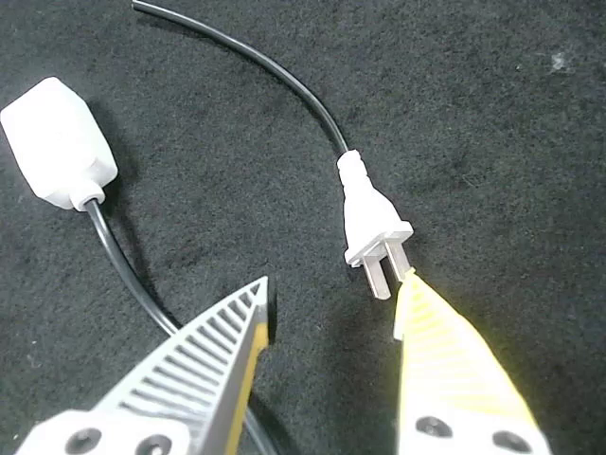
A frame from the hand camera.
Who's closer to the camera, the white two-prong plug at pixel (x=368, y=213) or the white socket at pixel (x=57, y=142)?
white two-prong plug
